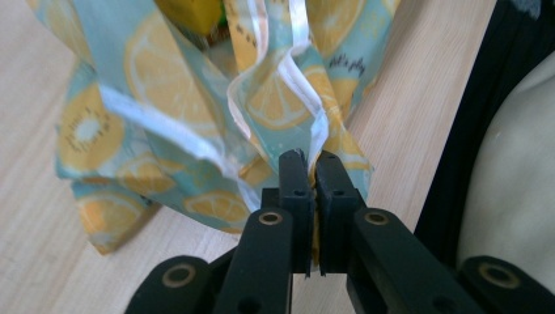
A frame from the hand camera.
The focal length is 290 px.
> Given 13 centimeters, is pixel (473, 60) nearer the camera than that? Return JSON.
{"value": false}
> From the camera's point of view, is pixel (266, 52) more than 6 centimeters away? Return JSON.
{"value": true}
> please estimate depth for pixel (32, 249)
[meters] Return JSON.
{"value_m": 0.179}
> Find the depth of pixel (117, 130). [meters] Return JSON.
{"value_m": 0.144}
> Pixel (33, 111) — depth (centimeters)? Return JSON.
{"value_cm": 19.9}
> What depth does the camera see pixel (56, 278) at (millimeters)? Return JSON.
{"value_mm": 174}
